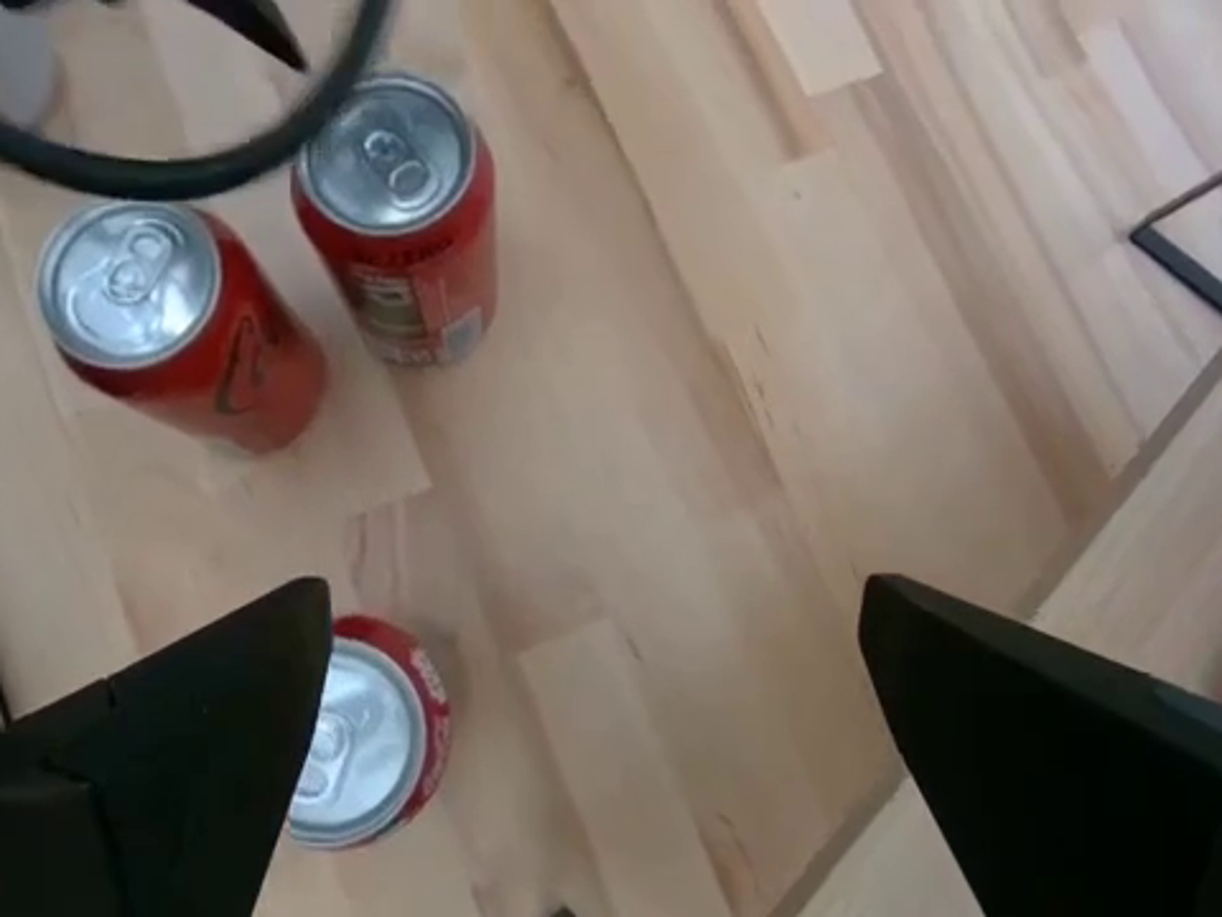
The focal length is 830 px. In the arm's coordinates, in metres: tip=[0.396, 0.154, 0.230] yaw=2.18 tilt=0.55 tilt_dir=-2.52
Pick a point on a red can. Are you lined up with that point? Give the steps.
Red can: at (378, 752)
Going straight down, the gripper lands at: (558, 616)
Error right in the image: about -0.051 m
Error up in the image: about -0.036 m
Image right, in the arm's axes = (cos(yaw), sin(yaw)) = (cos(2.18), sin(2.18)) = (-0.572, 0.820)
Image up, in the arm's axes = (-sin(yaw), cos(yaw)) = (-0.820, -0.572)
Move = error right * image right + error up * image up = -0.051 * (-0.572, 0.820) + (-0.036) * (-0.820, -0.572) = (0.059, -0.021) m
New position = tip + move = (0.396, 0.154) + (0.059, -0.021) = (0.455, 0.133) m
Length of the move = sqrt(0.059^2 + (-0.021)^2) = 0.063 m
Lined up (within 0.02 m)? 0.063 >= 0.02, so no
